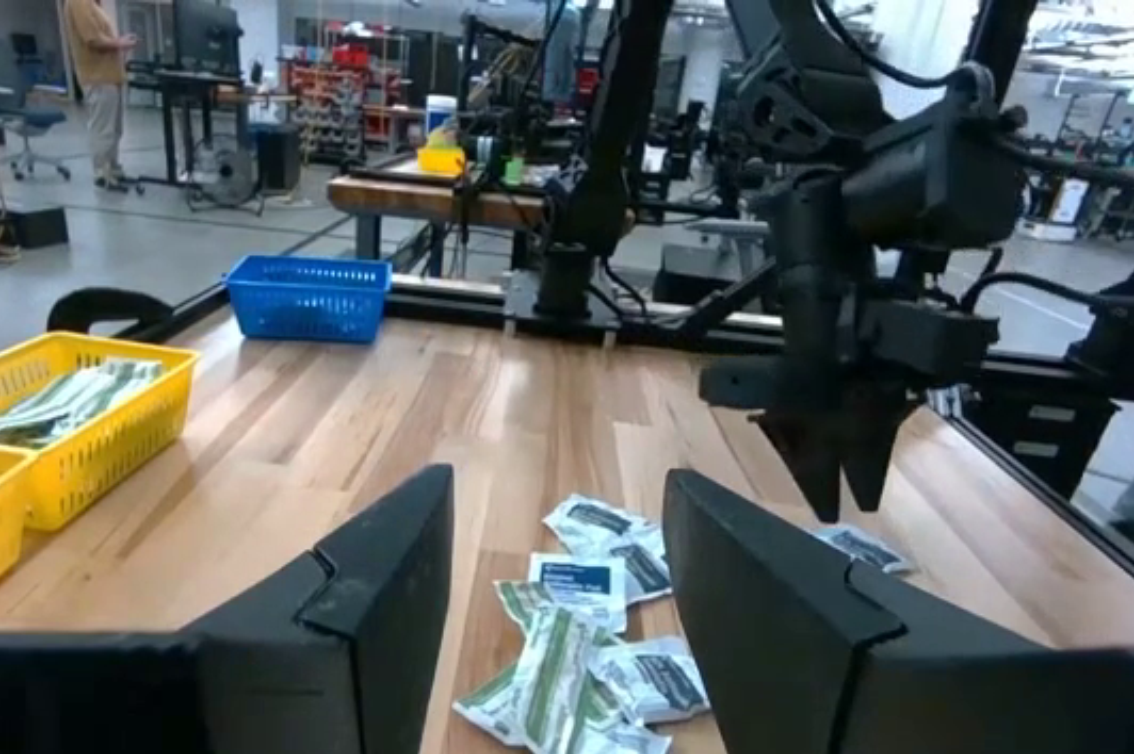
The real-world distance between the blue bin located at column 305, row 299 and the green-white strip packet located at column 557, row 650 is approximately 17.8 in.
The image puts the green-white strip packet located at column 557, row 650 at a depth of 12.5 in.
